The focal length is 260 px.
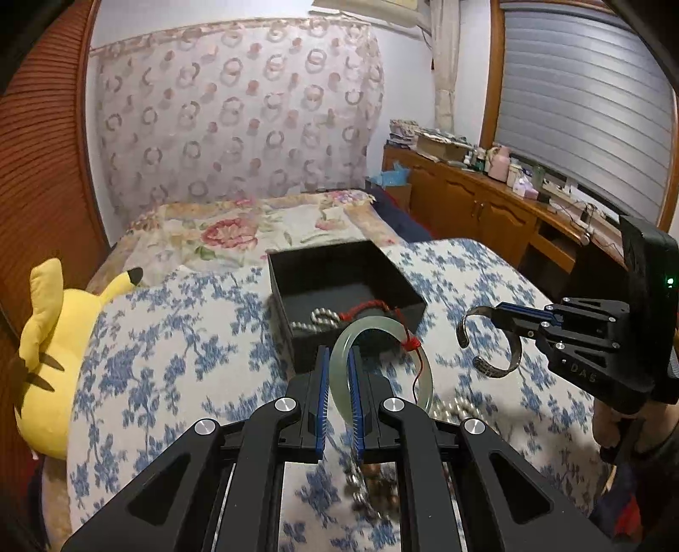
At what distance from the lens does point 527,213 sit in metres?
1.05

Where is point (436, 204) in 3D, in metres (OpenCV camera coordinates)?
(0.684, -0.591, 1.678)

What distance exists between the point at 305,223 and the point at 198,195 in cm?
121.4

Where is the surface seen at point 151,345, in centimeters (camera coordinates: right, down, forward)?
(-21.0, 6.2, 23.2)

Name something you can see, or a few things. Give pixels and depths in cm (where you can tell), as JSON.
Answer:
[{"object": "pale green bangle", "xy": [384, 361]}, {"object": "black box", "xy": [340, 289], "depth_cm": 33.1}]

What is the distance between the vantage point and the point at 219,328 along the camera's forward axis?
0.868 feet

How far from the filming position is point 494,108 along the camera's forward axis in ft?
4.41

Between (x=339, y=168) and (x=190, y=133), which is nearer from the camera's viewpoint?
(x=190, y=133)

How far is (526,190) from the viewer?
1.11 m

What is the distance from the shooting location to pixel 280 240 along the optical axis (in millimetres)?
999

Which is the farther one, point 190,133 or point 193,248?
point 190,133

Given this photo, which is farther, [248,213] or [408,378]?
[248,213]

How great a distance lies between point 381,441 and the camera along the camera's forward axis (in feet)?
0.20

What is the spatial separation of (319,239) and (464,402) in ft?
2.95

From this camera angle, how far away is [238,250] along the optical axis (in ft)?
3.01

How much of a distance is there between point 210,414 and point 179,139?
2.02 m

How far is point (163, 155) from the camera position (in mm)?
1427

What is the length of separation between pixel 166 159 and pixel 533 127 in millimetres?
2640
